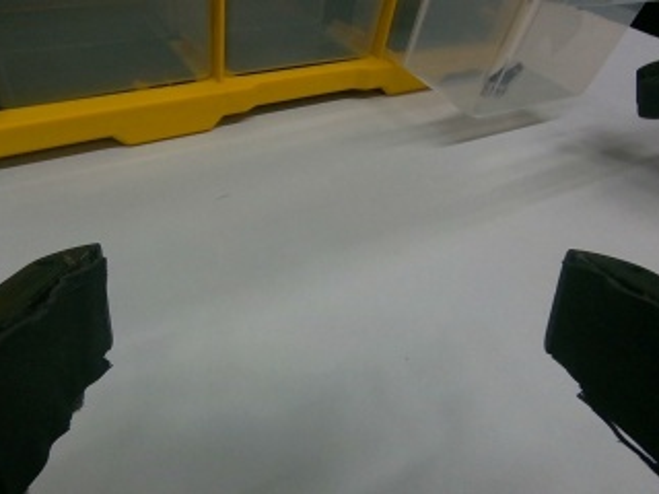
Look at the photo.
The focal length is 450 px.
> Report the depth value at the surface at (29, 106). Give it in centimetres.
About 20.7 centimetres
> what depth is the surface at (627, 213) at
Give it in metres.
About 0.273 metres
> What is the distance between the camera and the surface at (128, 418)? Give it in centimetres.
About 13.6 centimetres
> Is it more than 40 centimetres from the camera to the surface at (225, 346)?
No
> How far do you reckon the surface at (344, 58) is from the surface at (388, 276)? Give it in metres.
About 0.174 metres
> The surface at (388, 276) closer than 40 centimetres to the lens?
Yes
